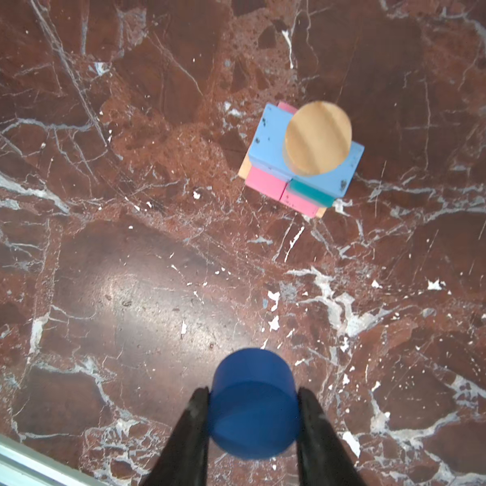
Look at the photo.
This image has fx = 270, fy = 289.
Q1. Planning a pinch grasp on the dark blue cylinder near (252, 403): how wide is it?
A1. 2.7cm.

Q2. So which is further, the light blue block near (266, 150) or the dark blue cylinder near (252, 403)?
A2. The light blue block.

